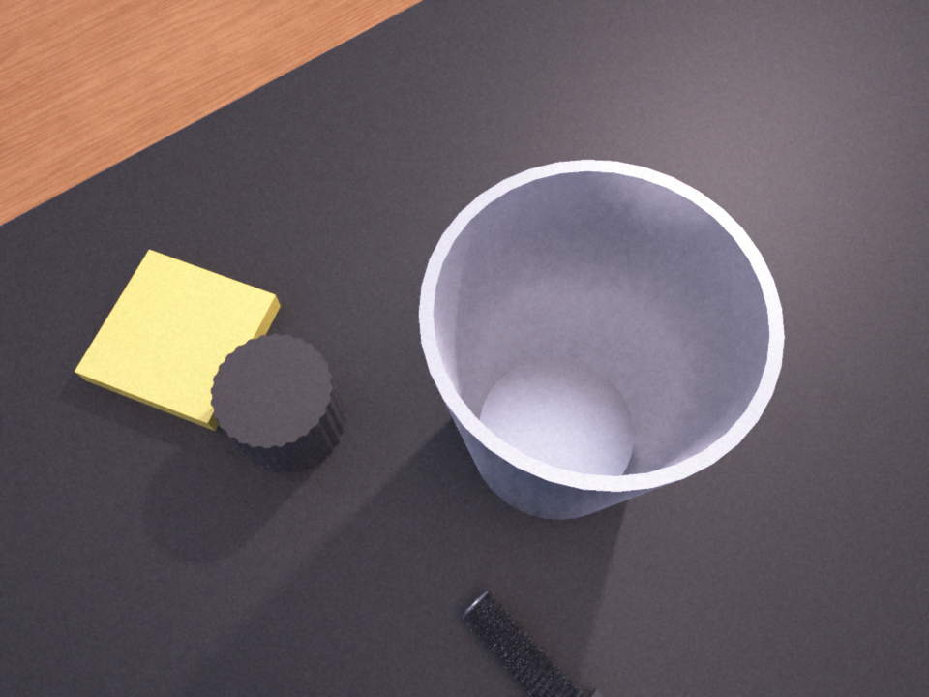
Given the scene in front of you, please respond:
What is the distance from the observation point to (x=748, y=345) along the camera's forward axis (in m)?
0.180

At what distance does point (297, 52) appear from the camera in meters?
1.260

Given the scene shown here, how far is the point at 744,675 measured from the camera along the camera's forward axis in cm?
22.9

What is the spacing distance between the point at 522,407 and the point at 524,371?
1.2 cm

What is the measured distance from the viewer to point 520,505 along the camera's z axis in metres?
0.232

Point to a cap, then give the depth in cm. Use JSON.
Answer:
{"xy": [279, 403], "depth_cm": 22.9}

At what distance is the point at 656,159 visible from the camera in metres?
0.297

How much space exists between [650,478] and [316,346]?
141mm

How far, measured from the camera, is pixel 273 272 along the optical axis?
0.278 meters

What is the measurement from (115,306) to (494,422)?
5.09 inches

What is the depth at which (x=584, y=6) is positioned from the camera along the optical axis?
32.5cm

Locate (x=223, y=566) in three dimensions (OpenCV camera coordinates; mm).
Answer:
(-72, 65, 240)

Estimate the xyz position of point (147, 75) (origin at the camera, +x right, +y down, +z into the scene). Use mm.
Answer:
(-487, -418, 1242)

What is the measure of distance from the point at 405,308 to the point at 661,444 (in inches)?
3.89

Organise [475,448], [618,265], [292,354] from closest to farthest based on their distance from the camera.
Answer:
[475,448] → [618,265] → [292,354]

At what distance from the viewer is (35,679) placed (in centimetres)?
22.8

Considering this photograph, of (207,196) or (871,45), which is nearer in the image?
(207,196)

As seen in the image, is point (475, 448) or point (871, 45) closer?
point (475, 448)
